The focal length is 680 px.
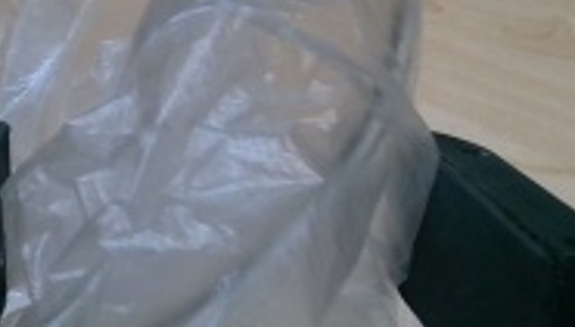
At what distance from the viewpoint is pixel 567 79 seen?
0.309m

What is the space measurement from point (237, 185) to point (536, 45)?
10.52 inches

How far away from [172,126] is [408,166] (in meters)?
0.032

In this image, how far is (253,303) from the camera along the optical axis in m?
0.079

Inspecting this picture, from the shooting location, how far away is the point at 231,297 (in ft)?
0.259

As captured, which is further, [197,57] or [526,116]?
[526,116]

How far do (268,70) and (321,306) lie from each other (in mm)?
33

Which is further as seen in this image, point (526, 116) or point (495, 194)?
point (526, 116)

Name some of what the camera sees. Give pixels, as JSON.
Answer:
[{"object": "bag", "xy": [188, 66]}]

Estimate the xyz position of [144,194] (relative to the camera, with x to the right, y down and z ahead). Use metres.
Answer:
(-0.019, 0.004, 0.086)

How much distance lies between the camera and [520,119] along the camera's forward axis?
297 mm

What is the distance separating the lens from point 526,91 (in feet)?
1.002

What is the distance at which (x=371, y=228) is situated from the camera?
0.092m

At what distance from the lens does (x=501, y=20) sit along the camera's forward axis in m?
0.334

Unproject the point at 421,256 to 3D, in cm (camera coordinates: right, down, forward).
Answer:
(1.7, 1.2, 9.6)

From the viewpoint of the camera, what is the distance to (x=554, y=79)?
0.309 meters
